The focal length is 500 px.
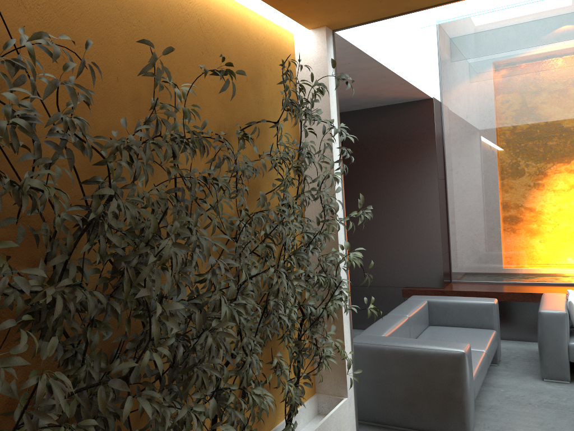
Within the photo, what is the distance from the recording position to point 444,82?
661 centimetres

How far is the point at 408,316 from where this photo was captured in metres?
4.75

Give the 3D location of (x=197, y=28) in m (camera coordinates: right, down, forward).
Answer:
(-0.47, -0.98, 2.61)

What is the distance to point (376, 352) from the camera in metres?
3.86

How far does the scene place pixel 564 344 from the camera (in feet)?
14.8

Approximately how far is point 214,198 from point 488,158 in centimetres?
511

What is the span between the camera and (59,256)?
5.05ft

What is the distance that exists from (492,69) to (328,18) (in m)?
3.84

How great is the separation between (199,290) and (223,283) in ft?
1.09

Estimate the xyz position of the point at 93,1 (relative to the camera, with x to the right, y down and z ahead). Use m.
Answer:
(-0.79, -0.87, 2.03)

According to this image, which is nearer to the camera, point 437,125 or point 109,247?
point 109,247

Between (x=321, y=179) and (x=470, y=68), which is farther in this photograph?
(x=470, y=68)

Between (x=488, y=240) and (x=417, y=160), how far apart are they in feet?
4.57

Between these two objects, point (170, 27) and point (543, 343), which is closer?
point (170, 27)

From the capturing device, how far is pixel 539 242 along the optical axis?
242 inches

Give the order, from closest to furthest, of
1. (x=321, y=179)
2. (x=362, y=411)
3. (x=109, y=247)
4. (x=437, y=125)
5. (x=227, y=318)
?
1. (x=109, y=247)
2. (x=227, y=318)
3. (x=321, y=179)
4. (x=362, y=411)
5. (x=437, y=125)

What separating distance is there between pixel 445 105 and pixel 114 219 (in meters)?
5.82

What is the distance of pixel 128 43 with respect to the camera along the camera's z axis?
7.17 feet

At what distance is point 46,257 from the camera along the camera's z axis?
1590 mm

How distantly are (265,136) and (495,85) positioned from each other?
14.3ft

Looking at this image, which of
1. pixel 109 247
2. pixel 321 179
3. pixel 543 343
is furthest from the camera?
pixel 543 343

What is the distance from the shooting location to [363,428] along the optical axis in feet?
12.8

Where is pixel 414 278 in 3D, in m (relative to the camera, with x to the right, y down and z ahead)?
(1.65, 0.82, 6.44)
